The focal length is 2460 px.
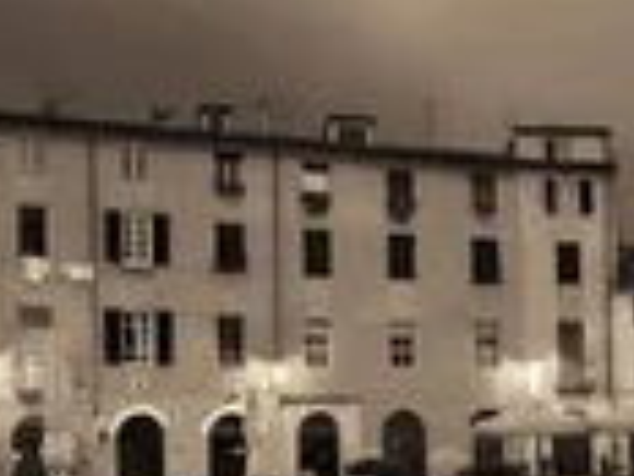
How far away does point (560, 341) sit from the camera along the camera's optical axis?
63.9 meters

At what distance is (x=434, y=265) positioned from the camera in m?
61.9

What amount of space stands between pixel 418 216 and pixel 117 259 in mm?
8600

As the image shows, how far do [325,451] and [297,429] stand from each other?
0.93m

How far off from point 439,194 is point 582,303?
5.21 metres

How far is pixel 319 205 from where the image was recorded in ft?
197

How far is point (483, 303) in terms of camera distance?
205 ft

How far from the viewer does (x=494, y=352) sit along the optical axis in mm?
62733

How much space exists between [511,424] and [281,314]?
14455 millimetres

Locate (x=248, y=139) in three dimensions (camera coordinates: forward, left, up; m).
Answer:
(58.74, 1.55, 2.31)

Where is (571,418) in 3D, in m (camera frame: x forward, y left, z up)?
(45.21, -4.67, -3.33)

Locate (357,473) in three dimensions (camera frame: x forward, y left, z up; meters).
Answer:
(53.44, -0.91, -5.06)

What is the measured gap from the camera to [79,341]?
182ft

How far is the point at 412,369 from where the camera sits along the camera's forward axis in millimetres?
60986

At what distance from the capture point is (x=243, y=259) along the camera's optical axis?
58580 millimetres

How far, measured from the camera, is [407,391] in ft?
200
